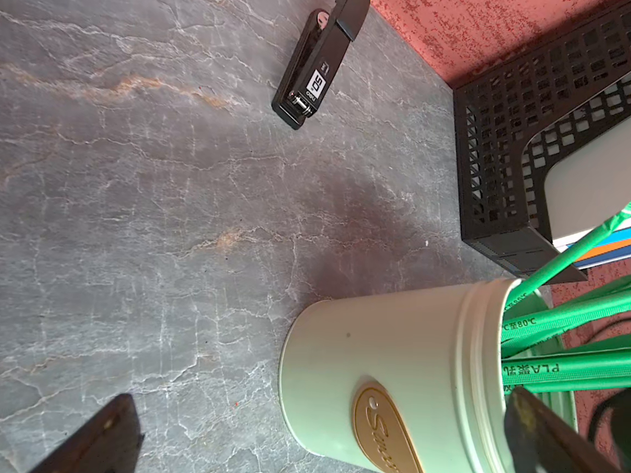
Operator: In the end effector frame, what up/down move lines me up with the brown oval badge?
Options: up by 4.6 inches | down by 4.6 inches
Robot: down by 4.6 inches
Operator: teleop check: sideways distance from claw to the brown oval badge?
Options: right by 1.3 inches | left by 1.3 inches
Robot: right by 1.3 inches
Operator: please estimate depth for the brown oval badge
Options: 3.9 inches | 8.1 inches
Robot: 8.1 inches
